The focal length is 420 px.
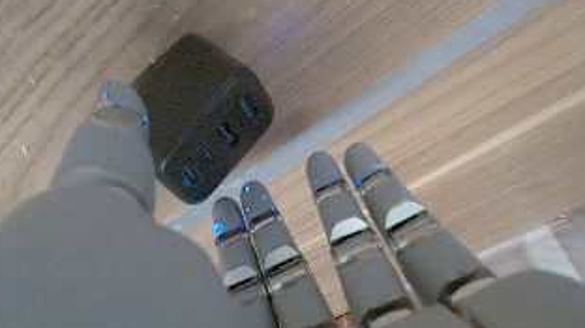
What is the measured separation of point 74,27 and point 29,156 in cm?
7.4

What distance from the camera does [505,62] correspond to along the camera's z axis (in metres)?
0.253

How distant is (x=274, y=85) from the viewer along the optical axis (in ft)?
0.722

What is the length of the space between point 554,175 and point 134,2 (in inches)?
13.46

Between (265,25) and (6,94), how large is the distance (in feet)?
0.387

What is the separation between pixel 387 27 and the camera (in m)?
0.215

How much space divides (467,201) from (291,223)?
153 mm

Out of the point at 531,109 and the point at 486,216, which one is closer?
the point at 531,109

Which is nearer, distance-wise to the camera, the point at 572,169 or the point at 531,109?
the point at 531,109

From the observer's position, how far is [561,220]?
0.422 metres

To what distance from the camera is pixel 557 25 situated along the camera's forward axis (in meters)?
0.245

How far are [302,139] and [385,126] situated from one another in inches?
2.03

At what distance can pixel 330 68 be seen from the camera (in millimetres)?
222

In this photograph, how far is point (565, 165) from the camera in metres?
0.355

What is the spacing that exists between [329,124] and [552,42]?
126 mm

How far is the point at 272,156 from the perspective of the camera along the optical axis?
0.839 ft

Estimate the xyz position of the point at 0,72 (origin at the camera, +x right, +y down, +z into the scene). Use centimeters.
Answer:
(-12.4, -3.5, 17.6)

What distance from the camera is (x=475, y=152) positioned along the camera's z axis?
12.21 inches

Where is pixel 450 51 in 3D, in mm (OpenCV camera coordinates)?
(81, -52, 236)

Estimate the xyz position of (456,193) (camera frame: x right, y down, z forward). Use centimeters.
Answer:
(13.0, 2.5, 34.5)
